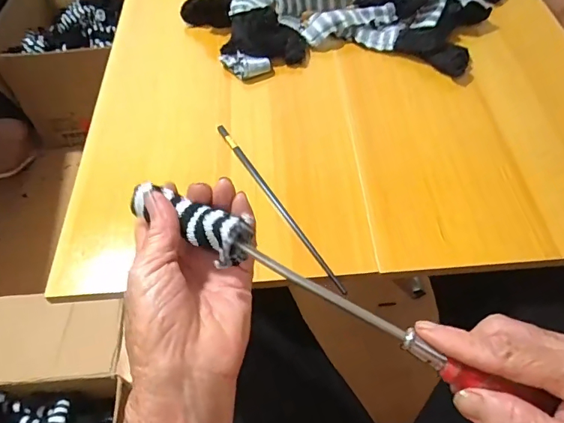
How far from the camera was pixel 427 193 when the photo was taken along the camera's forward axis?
1.416 ft

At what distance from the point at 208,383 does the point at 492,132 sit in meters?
0.396

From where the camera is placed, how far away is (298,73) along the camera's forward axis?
1.802 ft

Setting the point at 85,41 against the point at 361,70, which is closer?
the point at 361,70

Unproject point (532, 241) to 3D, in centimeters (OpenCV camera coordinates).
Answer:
(22.4, 2.7, 39.2)

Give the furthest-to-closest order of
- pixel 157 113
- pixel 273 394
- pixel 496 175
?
pixel 157 113, pixel 496 175, pixel 273 394

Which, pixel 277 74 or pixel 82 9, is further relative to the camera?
pixel 82 9

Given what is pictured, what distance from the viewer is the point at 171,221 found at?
27.4 cm

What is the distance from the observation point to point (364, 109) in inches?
19.65

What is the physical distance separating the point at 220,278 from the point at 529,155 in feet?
1.148

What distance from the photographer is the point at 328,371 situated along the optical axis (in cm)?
41.4

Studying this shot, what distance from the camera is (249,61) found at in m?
0.534

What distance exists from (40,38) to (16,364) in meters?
0.761

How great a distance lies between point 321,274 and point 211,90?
278mm

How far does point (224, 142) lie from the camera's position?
18.90 inches

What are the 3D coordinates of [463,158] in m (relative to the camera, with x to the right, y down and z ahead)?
(0.187, -0.055, 0.452)

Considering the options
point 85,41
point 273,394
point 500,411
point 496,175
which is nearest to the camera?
point 500,411

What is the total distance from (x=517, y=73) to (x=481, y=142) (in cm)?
12.6

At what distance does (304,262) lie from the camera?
0.397m

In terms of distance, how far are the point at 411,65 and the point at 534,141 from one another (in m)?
0.165

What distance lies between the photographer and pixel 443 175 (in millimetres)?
444

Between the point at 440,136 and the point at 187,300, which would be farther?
the point at 440,136

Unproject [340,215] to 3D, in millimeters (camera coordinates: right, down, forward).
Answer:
(57, 4, 421)
